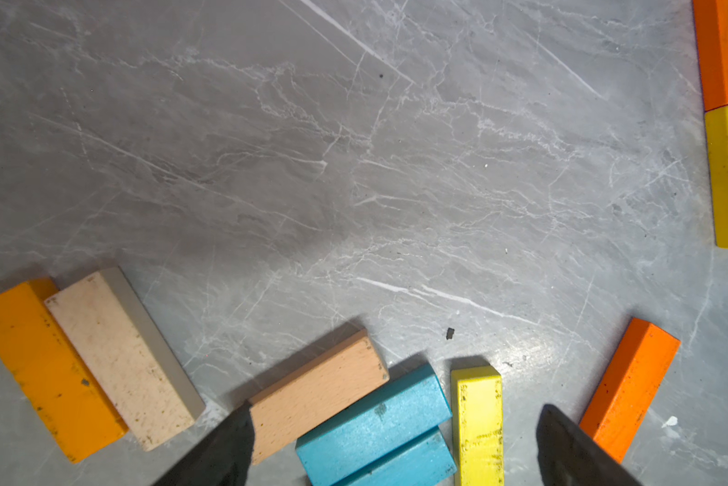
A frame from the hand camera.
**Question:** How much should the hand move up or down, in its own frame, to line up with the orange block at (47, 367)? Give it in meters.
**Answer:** Down: 0.031 meters.

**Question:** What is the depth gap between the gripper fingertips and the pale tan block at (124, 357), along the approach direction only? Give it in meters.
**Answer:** 0.055 meters.

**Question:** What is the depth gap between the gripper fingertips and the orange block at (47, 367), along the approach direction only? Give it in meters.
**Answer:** 0.050 meters.

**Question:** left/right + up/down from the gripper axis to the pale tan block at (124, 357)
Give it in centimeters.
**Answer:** Left: 14.1 centimeters, then down: 3.0 centimeters.

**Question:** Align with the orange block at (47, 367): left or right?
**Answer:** Left.

